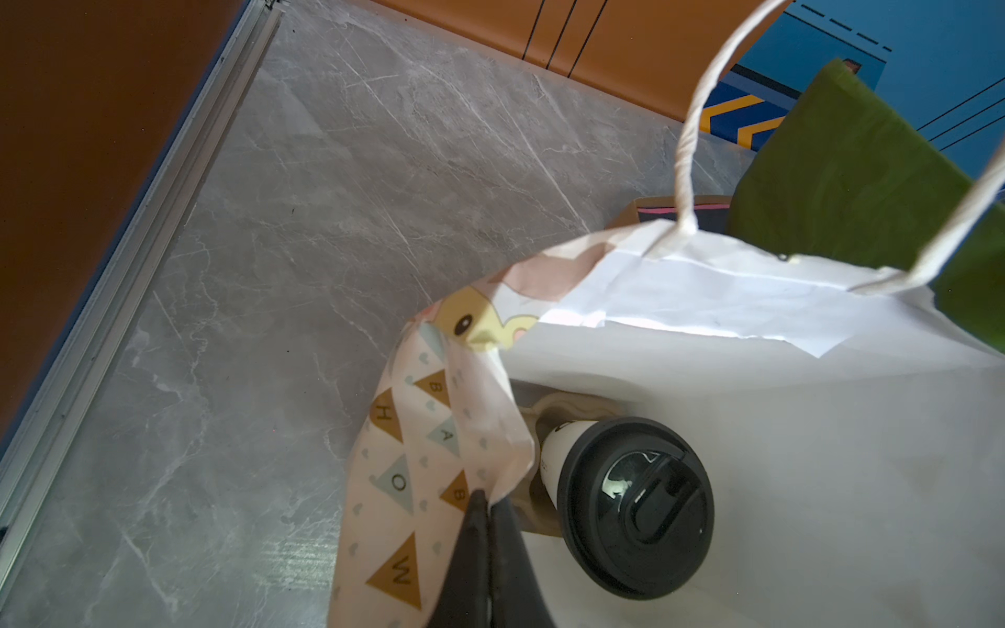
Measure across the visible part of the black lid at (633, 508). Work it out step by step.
True size: about 8.7 cm
Opposite edges: (559, 517), (711, 499)
Size in the image = sqrt((711 - 559)^2 + (517 - 499)^2) = 153 px
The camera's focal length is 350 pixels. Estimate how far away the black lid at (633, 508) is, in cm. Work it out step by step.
Depth = focal length * true size / size in the image = 350 * 8.7 / 153 = 19.9 cm
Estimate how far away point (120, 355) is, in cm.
26.4
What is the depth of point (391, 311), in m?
0.329
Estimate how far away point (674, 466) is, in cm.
20.3
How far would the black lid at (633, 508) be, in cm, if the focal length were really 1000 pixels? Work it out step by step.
Depth = focal length * true size / size in the image = 1000 * 8.7 / 153 = 56.9 cm
